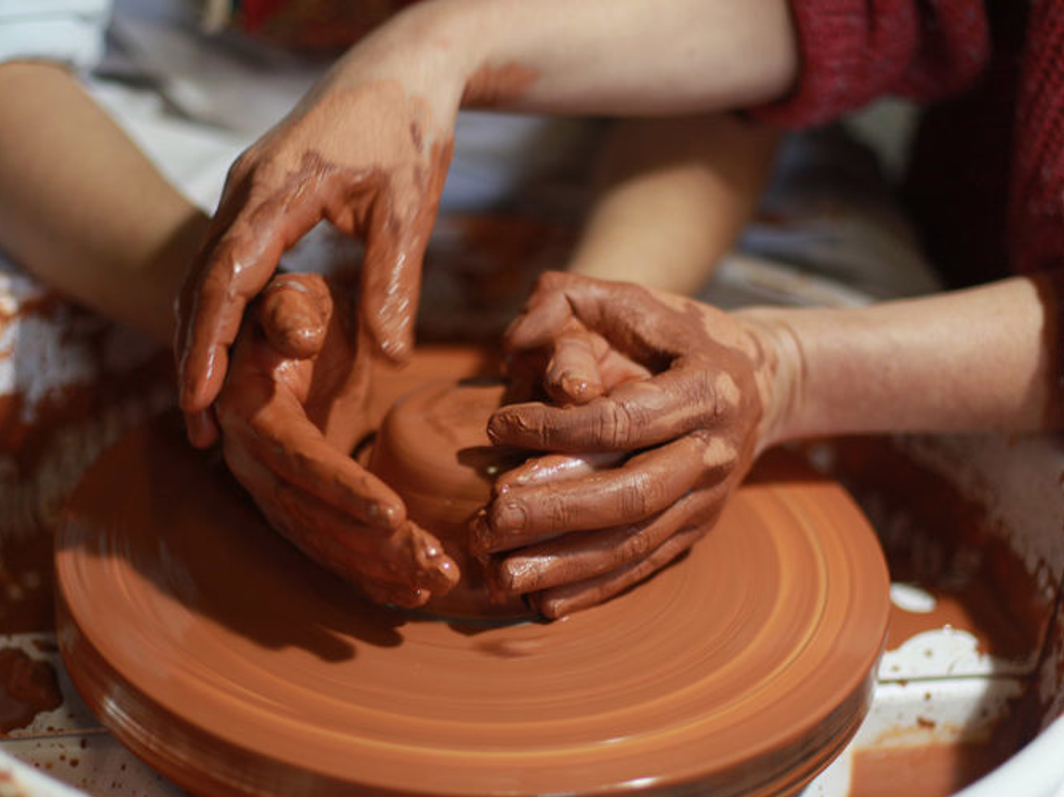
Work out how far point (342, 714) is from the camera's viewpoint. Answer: Approximately 66.9 centimetres.
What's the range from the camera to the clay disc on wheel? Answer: Approximately 68.7 centimetres.
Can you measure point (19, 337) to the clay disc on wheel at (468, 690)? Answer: Approximately 31.6 centimetres.
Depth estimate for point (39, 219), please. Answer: Approximately 87.3 centimetres.
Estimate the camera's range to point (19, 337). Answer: Approximately 88.4 centimetres.
